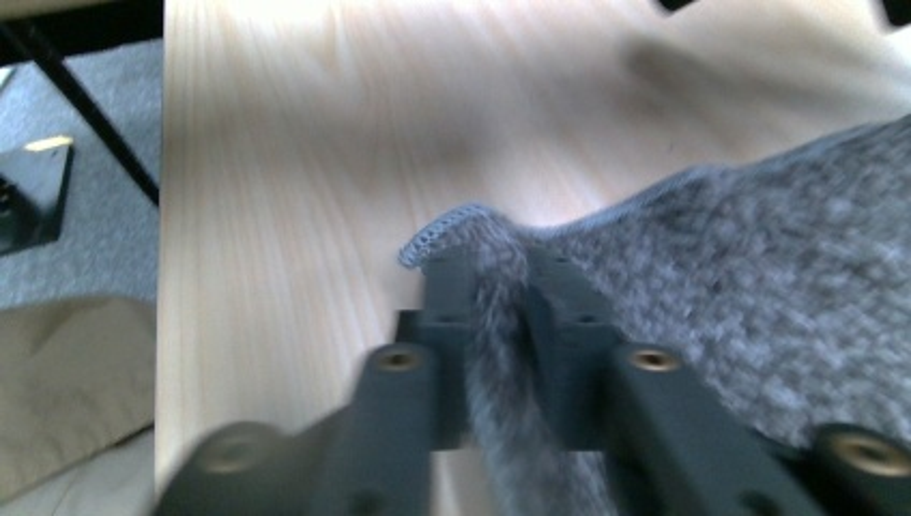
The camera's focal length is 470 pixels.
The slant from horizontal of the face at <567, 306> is 36 deg.
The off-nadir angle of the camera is 32 deg.
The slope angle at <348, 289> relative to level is 0 deg.
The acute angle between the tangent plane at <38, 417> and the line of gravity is 76 deg.
